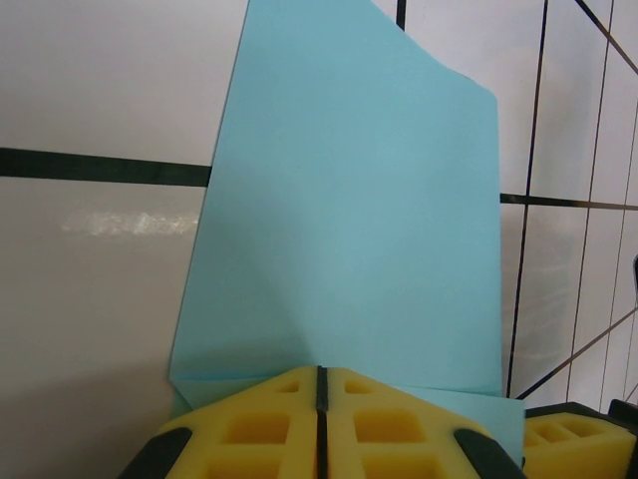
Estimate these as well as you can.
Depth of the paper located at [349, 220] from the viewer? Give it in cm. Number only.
10.2
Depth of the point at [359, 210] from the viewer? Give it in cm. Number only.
10.5
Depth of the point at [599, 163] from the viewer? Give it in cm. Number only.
25.0
